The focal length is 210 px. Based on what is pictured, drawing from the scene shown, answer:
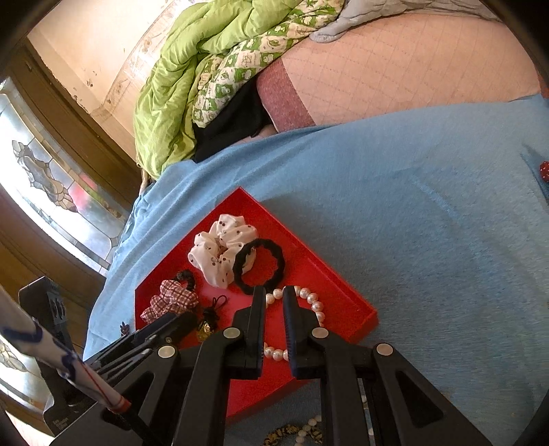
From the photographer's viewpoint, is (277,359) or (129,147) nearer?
(277,359)

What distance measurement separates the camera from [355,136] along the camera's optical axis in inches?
11.25

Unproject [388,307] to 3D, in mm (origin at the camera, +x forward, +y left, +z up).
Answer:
(135, -89, -54)

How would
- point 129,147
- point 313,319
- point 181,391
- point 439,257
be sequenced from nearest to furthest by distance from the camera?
1. point 181,391
2. point 313,319
3. point 439,257
4. point 129,147

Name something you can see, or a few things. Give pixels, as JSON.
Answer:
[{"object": "tray", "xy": [357, 308]}, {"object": "pearl bracelet", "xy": [308, 298]}]

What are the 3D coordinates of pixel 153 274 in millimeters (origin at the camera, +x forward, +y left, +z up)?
(286, 181, -59)

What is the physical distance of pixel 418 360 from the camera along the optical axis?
9.9 centimetres

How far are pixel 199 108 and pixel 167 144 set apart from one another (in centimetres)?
13.0

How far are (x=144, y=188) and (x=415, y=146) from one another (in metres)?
0.834

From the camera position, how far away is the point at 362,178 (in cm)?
22.4

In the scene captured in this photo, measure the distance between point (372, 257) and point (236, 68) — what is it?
438 millimetres

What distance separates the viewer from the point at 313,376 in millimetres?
63

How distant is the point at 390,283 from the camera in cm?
14.5

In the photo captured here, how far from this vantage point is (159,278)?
0.962ft

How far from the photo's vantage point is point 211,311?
0.209 meters

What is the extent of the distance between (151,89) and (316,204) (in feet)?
1.971

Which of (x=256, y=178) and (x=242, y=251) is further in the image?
(x=256, y=178)

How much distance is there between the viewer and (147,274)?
0.349m
